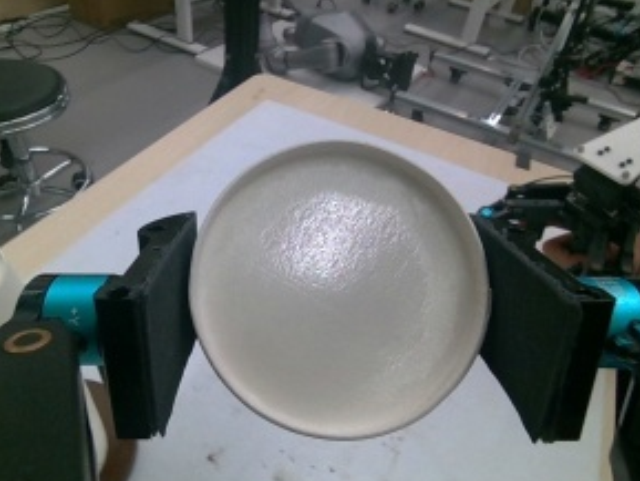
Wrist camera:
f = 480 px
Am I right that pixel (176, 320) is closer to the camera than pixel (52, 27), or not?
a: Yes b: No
a
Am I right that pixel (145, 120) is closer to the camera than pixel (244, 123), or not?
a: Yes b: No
b
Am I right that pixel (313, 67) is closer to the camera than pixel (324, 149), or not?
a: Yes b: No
b
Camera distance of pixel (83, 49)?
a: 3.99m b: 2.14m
b
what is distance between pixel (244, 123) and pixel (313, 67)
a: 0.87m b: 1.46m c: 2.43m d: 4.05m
b
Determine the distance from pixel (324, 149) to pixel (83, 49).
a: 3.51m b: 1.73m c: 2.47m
c
